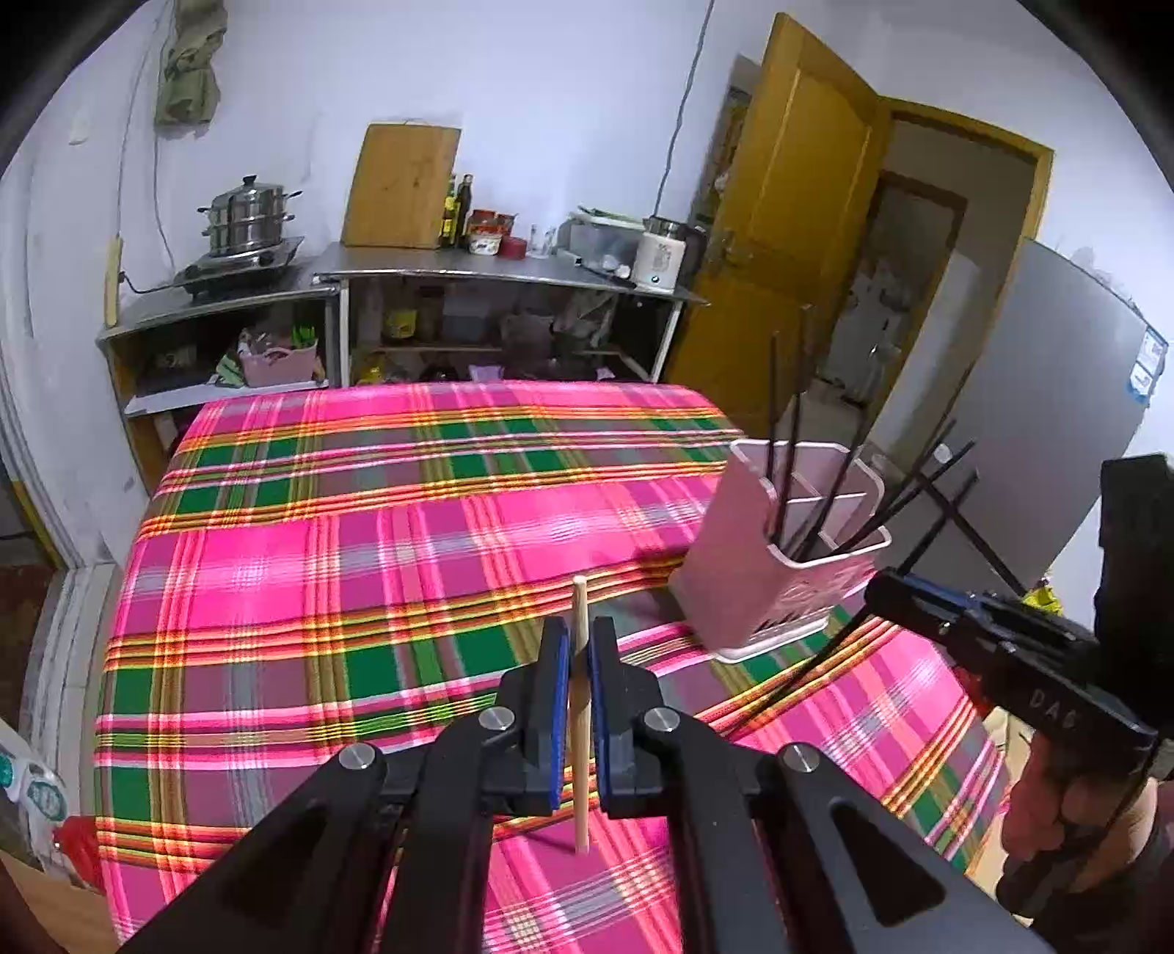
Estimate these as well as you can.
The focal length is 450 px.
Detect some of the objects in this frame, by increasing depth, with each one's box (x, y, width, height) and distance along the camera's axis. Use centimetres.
- pink plastic utensil holder: [669, 439, 222, 223], 30.5 cm
- pink plastic basket: [241, 343, 76, 44], 93.7 cm
- wooden cutting board: [342, 123, 118, 125], 107.9 cm
- dark glass bottle: [455, 174, 18, 73], 117.8 cm

